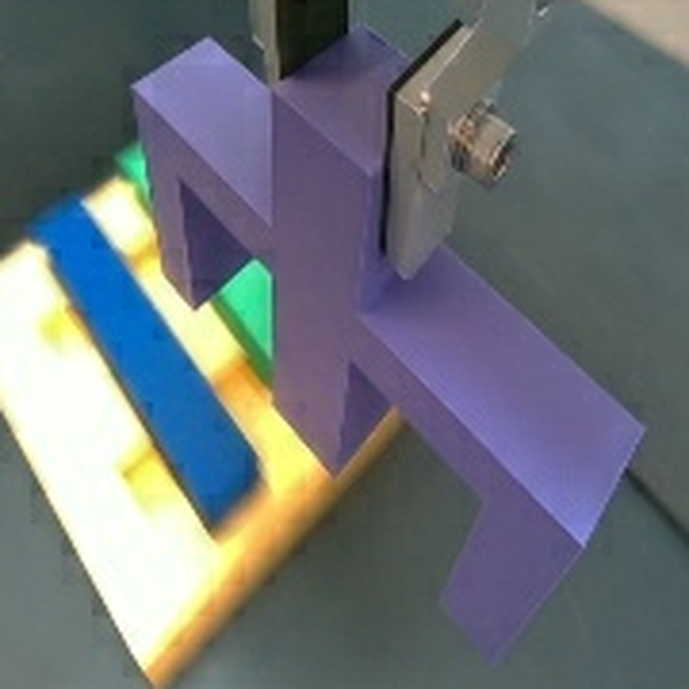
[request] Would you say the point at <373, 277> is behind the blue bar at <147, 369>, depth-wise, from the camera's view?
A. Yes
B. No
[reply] B
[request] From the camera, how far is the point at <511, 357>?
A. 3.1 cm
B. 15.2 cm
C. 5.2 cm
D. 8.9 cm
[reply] B
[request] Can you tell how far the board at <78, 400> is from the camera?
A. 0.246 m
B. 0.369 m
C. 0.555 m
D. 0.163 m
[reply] B
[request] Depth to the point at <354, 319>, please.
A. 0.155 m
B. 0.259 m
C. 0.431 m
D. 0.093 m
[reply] A
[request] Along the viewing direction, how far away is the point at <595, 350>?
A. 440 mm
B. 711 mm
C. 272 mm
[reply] A
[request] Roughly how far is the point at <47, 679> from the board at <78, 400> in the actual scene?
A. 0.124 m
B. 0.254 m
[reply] A
